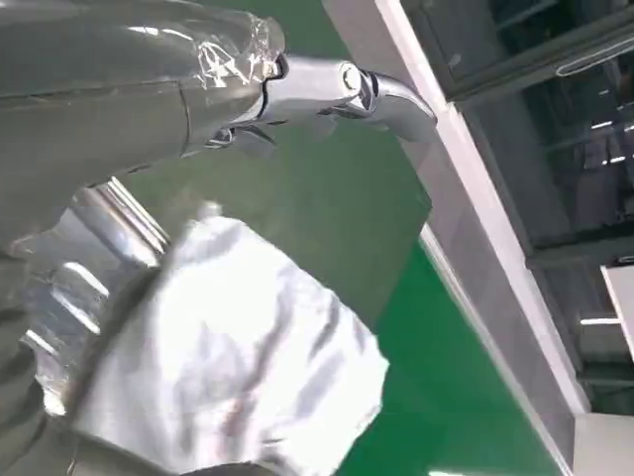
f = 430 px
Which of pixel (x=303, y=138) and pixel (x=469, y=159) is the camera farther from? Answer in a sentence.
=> That would be pixel (x=469, y=159).
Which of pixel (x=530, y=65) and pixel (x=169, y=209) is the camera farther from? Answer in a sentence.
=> That would be pixel (x=530, y=65).
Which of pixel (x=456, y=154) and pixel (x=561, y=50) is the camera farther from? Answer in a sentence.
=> That would be pixel (x=456, y=154).
